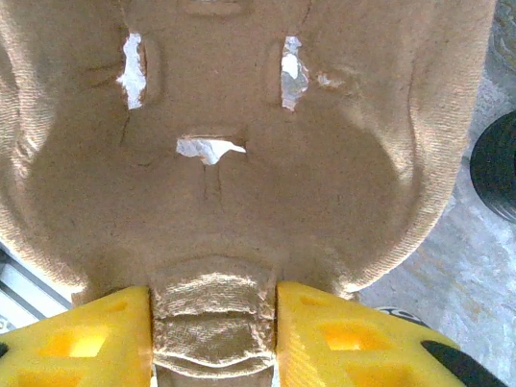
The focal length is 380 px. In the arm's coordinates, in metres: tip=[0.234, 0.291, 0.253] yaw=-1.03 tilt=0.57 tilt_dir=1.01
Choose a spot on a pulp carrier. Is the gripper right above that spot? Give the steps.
Pulp carrier: at (208, 122)
Going straight down, the gripper lands at: (214, 302)
Offset right in the picture ≈ -0.004 m
Offset up in the picture ≈ 0.046 m
Picture right, in the arm's axes = (cos(yaw), sin(yaw)) = (cos(-1.03), sin(-1.03)) = (0.515, -0.857)
Picture up, in the arm's axes = (-sin(yaw), cos(yaw)) = (0.857, 0.515)
Move = offset right · picture right + offset up · picture up = -0.004 · (0.515, -0.857) + 0.046 · (0.857, 0.515) = (0.037, 0.027) m
New position = tip + move = (0.234, 0.291) + (0.037, 0.027) = (0.271, 0.318) m
Length of the move = √(0.037² + 0.027²) = 0.046 m
Lined up (within 0.02 m)? 0.046 ≥ 0.02, so no
